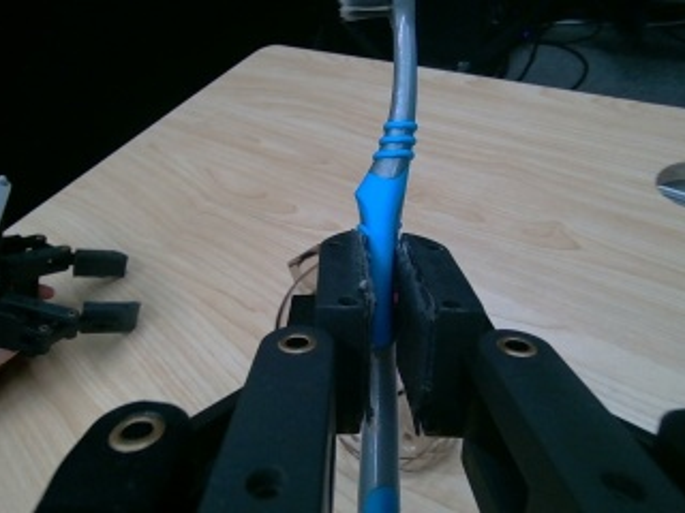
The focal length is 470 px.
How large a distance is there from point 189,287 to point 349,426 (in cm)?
31.9

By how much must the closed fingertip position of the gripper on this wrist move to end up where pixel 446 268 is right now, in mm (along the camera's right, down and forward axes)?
(12, -4, -21)

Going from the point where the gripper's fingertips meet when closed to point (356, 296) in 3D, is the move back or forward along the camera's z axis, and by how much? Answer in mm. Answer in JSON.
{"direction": "back", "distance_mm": 31}

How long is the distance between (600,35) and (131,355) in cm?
189.3

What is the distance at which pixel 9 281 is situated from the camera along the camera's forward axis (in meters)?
0.331

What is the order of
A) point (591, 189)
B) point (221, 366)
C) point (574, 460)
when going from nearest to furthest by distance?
point (574, 460)
point (221, 366)
point (591, 189)

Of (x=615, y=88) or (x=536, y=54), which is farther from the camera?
(x=536, y=54)

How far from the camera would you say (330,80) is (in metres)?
0.551

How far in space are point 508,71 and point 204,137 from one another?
56.00 inches

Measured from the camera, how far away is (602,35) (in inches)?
64.59

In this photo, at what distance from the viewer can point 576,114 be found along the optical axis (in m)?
0.400

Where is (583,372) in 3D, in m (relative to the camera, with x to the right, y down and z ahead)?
(0.132, 0.064, 0.254)

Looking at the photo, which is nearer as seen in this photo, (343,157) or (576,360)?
(576,360)

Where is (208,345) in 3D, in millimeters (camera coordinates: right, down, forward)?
(-96, 64, 333)

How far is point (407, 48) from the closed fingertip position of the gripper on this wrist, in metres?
0.058

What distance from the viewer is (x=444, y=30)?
4.978 feet

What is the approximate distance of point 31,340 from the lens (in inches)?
11.77

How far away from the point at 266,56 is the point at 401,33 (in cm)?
58.7

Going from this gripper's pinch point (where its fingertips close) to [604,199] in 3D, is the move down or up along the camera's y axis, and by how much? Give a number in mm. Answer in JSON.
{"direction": "up", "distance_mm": 47}

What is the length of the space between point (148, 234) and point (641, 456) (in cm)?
44.3

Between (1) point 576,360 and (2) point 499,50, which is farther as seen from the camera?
(2) point 499,50

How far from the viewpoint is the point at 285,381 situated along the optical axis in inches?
2.52

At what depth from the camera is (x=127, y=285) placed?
0.395 metres

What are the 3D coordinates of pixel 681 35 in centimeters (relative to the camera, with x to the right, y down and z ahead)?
(112.4, -73.4, 153.0)

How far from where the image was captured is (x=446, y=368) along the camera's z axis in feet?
0.257

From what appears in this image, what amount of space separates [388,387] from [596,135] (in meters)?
0.363

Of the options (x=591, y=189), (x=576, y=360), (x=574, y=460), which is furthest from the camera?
(x=591, y=189)
